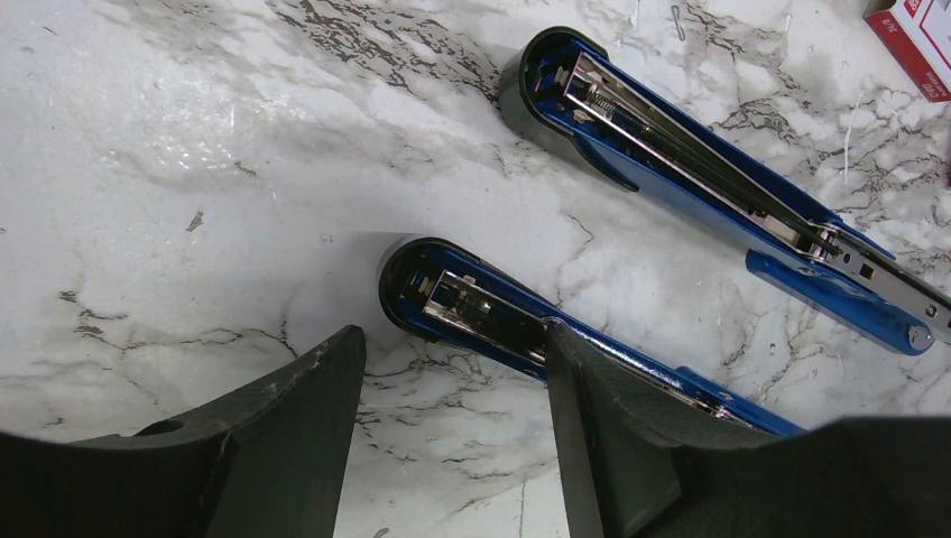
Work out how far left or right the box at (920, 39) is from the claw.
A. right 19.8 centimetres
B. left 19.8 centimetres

A

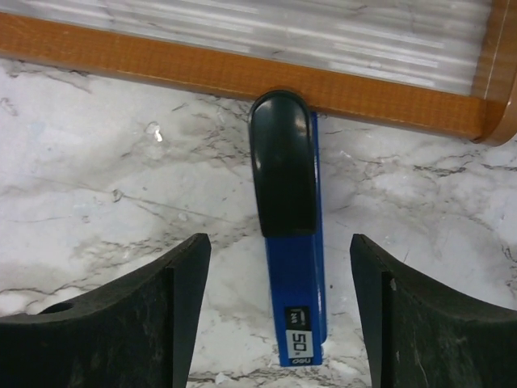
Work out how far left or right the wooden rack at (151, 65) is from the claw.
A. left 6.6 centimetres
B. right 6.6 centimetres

A

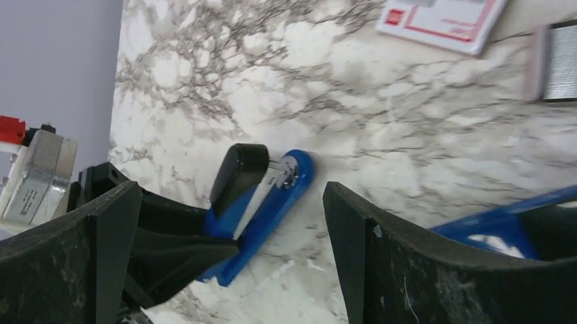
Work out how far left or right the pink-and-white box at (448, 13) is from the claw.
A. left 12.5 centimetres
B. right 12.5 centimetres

B

